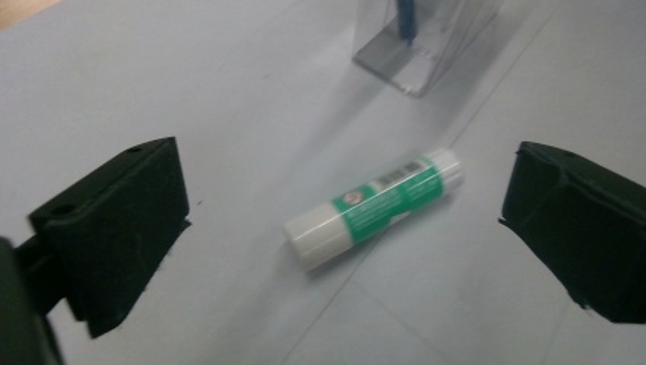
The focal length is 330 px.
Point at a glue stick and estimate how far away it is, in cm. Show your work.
Pixel: (374, 207)
Endpoints: (294, 249), (456, 157)
Apparent size = √((456 - 294)² + (249 - 157)²) = 186 px
True size ≈ 9.5 cm
Distance = focal length × true size / apparent size = 330 × 9.5 / 186 = 16.9 cm
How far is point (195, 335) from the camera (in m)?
0.152
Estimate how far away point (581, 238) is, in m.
0.068
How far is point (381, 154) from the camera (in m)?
0.201
